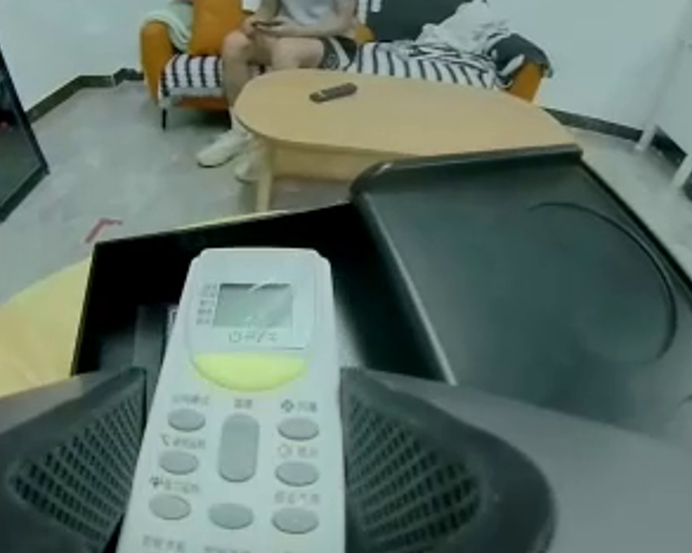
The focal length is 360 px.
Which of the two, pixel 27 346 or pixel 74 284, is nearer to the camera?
pixel 27 346

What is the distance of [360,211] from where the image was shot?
0.511 feet

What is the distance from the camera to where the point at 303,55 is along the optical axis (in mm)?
1130

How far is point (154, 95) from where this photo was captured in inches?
52.87

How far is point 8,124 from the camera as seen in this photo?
893mm

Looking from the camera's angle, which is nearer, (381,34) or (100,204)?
(100,204)

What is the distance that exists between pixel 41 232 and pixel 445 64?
1.804 m

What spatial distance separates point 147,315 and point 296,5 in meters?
1.521

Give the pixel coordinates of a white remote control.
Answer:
(239, 405)

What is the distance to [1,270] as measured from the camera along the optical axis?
0.871 m

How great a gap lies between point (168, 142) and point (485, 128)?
4.383 ft

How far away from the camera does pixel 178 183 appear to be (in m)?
1.294

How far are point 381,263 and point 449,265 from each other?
0.085 feet

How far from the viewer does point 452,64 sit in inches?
56.11

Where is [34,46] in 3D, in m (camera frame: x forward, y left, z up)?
(1.239, 1.739, 1.284)

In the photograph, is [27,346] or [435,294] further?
[27,346]

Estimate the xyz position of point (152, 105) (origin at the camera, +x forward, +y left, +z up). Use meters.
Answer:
(1.643, 1.065, 0.954)

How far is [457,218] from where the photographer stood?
15.6 cm
